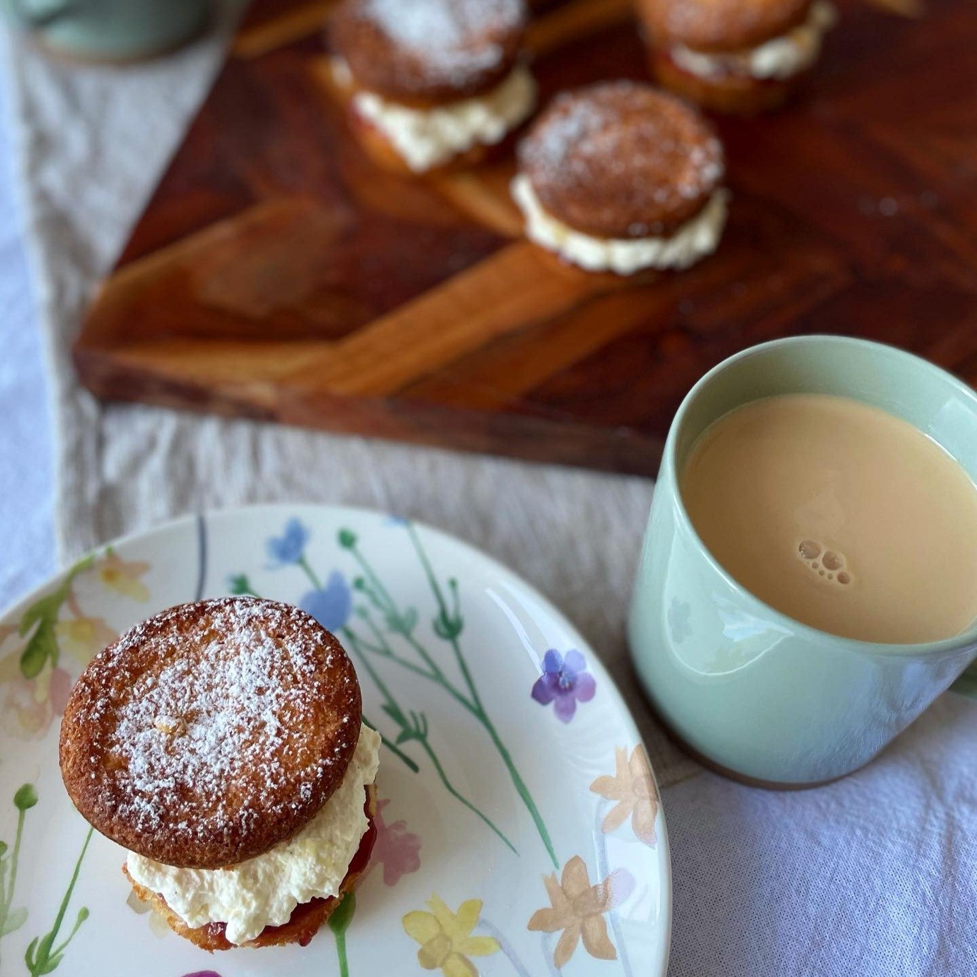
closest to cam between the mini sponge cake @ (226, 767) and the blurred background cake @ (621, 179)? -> Of the mini sponge cake @ (226, 767) and the blurred background cake @ (621, 179), nearest the camera position is the mini sponge cake.
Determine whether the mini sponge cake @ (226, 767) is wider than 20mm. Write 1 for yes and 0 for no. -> 1
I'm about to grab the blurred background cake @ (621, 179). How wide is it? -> Edge to edge, the blurred background cake @ (621, 179) spans 60mm.
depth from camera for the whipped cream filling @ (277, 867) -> The range from the camera to the whipped cream filling @ (277, 867) is 336mm.
